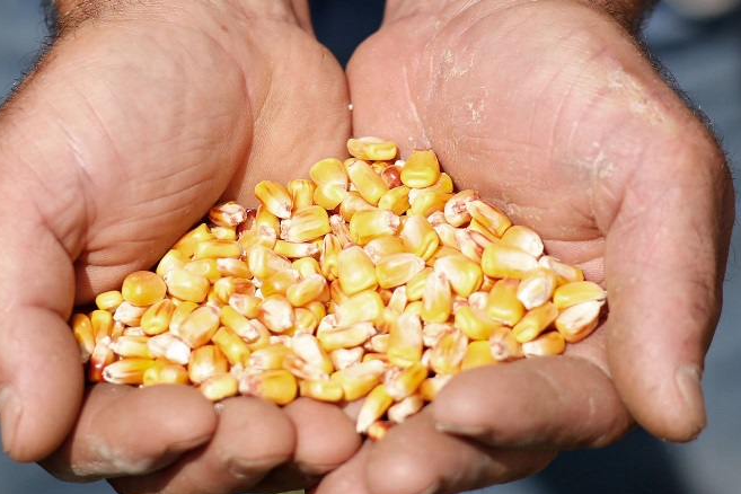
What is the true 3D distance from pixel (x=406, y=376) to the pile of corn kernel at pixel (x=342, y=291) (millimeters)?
40 mm.

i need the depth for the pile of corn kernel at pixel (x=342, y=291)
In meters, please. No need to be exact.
0.32 m.

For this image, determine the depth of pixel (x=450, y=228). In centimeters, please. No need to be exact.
33 cm.

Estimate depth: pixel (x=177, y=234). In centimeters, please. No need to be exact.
33 cm.

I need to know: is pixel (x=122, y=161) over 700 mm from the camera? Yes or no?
No.

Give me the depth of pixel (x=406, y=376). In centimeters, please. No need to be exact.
29 cm.

